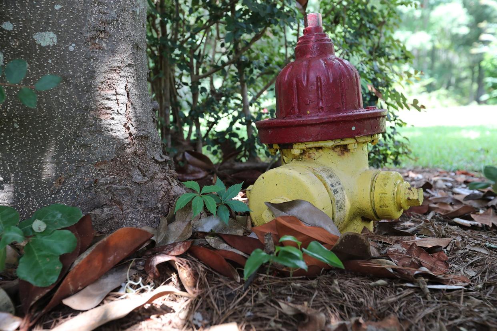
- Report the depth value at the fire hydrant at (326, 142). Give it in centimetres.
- about 102.1 centimeters
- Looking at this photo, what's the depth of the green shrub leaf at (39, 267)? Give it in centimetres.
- about 76.3 centimeters
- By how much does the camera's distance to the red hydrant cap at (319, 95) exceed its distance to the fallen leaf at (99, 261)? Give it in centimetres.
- about 22.1 centimeters
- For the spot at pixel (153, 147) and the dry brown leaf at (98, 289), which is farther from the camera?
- the spot at pixel (153, 147)
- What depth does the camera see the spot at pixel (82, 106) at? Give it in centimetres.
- about 93.1 centimeters
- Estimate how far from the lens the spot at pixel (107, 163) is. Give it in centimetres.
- about 95.3 centimeters
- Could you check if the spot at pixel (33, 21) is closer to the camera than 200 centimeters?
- yes
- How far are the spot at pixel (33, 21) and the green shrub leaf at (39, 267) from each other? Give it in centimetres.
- about 40.2 centimeters
